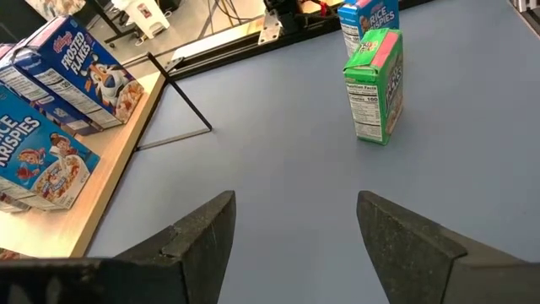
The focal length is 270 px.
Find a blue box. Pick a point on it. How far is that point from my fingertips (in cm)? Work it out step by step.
Where the fingertips would meet: pixel (297, 202), depth ~ 11.0 cm
Blue box: pixel (366, 15), depth ~ 36.6 cm
Forward = object depth - fingertip depth = 36.6 - 11.0 = 25.6 cm
Right of the fingertips ~ 11.7 cm
Down from the fingertips ~ -20.6 cm
Straight-line distance = sqrt(forward**2 + right**2 + down**2) = sqrt(25.6**2 + 11.7**2 + (-20.6)**2) = 34.9 cm
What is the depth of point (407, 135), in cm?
35.6
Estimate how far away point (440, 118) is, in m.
0.351
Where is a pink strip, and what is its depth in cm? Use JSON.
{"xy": [389, 41], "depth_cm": 29.0}
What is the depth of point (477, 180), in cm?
29.1
